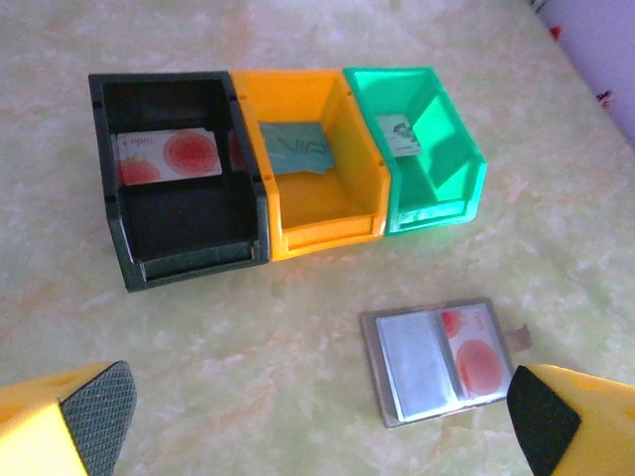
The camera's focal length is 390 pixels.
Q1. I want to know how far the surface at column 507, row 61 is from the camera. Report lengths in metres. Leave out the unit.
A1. 0.654

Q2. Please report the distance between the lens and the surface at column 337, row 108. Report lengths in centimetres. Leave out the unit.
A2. 42.1

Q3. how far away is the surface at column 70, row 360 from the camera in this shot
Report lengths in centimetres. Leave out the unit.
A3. 30.3

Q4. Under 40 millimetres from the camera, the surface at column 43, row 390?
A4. No

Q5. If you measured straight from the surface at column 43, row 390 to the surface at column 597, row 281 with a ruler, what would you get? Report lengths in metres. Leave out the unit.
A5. 0.590

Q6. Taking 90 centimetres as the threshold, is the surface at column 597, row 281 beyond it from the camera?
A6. No

